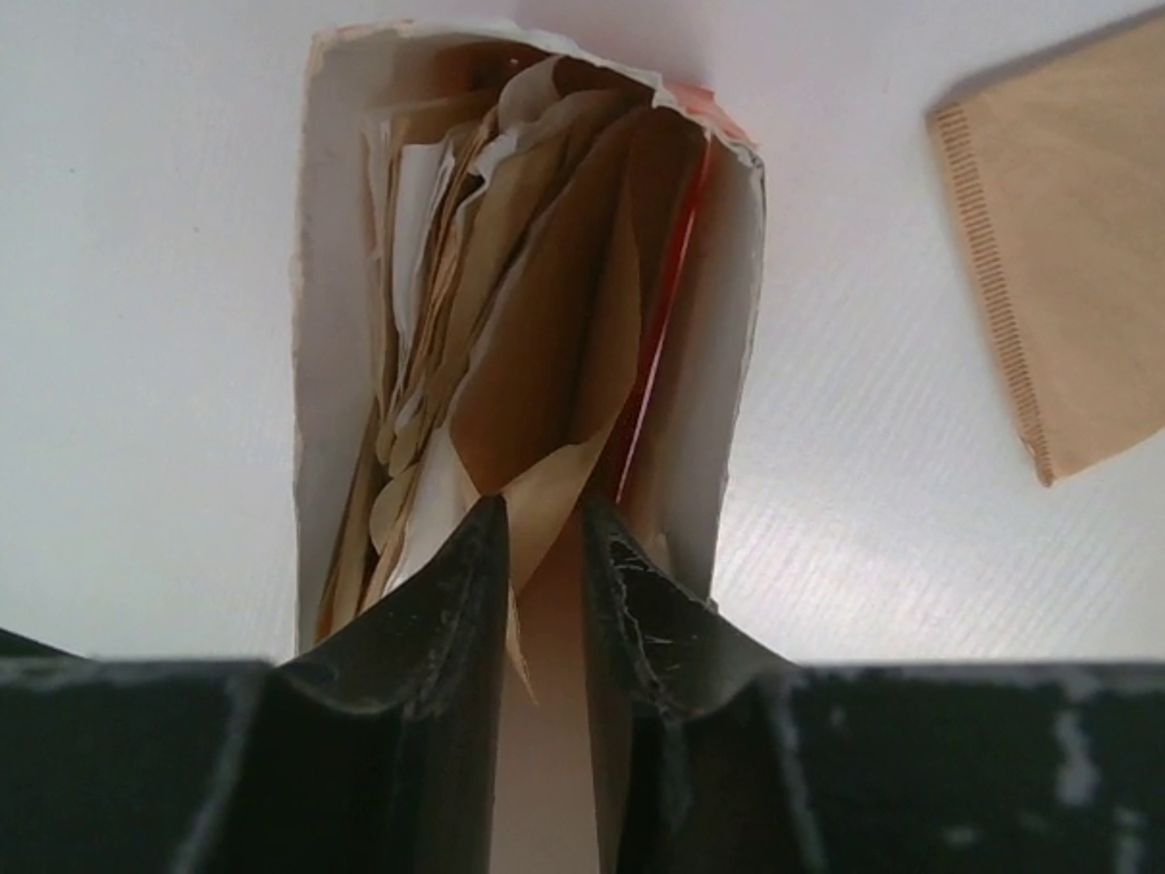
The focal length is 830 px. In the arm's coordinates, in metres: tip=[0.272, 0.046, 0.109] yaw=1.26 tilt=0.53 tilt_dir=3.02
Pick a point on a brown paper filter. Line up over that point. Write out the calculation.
Brown paper filter: pixel (1156, 160)
Spot straight below the gripper: (582, 356)
Gap right in the image ≈ 0.143 m
Gap up in the image ≈ 0.055 m
Image right, in the arm's axes = (cos(yaw), sin(yaw)) = (cos(1.26), sin(1.26)) = (0.306, 0.952)
Image up, in the arm's axes = (-sin(yaw), cos(yaw)) = (-0.952, 0.306)
Move = gap right × image right + gap up × image up = 0.143 × (0.306, 0.952) + 0.055 × (-0.952, 0.306) = (-0.009, 0.153) m
Goal = tip + move = (0.272, 0.046) + (-0.009, 0.153) = (0.263, 0.199) m
Distance to move = √((-0.009)² + 0.153²) = 0.153 m
Lined up before moving (within 0.02 m)? 0.153 ≥ 0.02, so no
